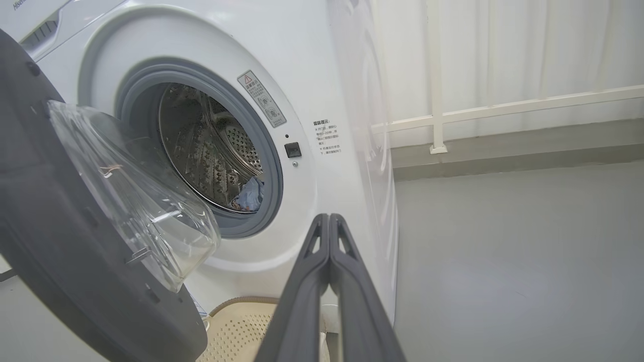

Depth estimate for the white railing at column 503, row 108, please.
90.8 cm.

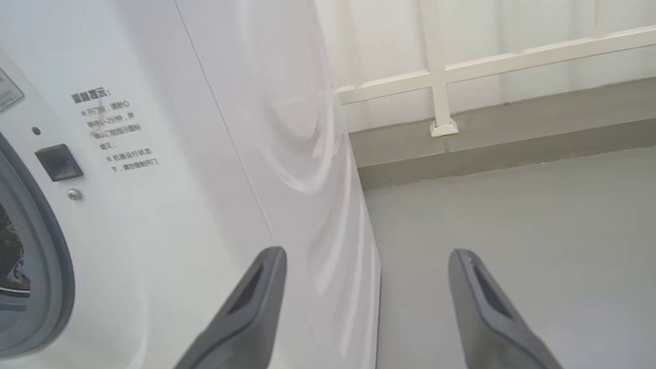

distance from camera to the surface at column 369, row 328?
56.6 cm.

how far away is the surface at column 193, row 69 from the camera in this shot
23.5 cm.

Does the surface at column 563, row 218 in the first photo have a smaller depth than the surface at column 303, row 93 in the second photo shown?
No.

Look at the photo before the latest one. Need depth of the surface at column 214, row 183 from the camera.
63.3 cm.

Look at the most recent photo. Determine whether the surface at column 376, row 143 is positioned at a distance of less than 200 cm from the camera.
Yes.

